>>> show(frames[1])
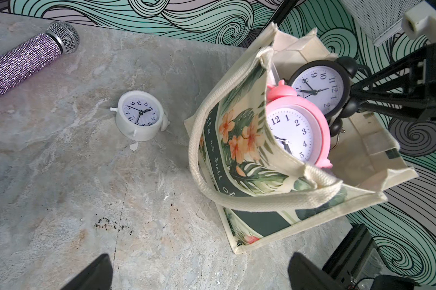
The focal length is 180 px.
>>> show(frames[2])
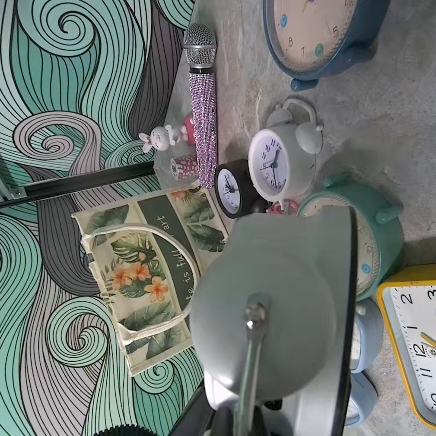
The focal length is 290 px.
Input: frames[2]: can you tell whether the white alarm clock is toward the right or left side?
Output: Right
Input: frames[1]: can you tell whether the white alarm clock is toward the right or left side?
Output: Left
